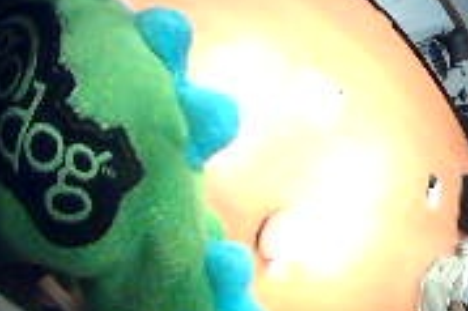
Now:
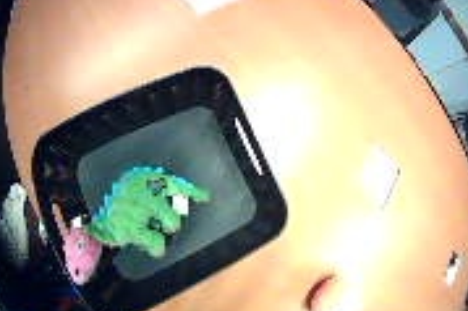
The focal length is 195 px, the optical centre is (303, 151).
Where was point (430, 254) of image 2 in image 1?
[404, 181]
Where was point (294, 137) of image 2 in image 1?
[207, 73]
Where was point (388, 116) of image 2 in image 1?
[321, 37]
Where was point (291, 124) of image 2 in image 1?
[202, 61]
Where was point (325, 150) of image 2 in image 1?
[245, 80]
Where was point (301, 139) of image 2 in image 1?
[216, 74]
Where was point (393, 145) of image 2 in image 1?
[331, 65]
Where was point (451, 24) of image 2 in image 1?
out of view
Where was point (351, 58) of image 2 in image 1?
out of view
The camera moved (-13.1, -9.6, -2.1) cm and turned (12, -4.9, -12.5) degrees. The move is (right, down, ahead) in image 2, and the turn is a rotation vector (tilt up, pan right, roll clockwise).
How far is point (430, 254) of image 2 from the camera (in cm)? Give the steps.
Same point in image 1: (404, 181)
Lens distortion: too large to triangulate
Depth ≈ 66.9 cm
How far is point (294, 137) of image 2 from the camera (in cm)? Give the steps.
Same point in image 1: (207, 73)
Lens distortion: too large to triangulate
Depth ≈ 48.1 cm
